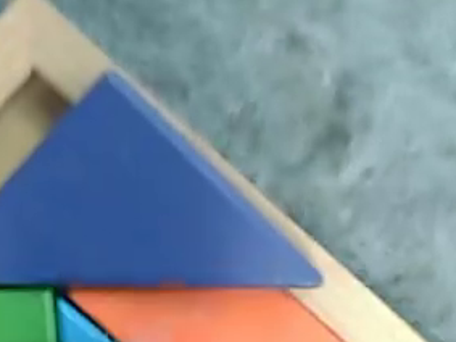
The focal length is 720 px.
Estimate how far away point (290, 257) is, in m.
0.12
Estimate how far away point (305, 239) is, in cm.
12.4
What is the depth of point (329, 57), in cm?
12.9
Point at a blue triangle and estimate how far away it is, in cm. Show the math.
Position in the image: (116, 204)
Endpoints: (120, 79), (120, 284)
Apparent size = 284 − 79 = 205 px
True size ≈ 3.4 cm
Distance from the camera = focal length × true size ÷ apparent size = 720 × 3.4 ÷ 205 = 11.9 cm
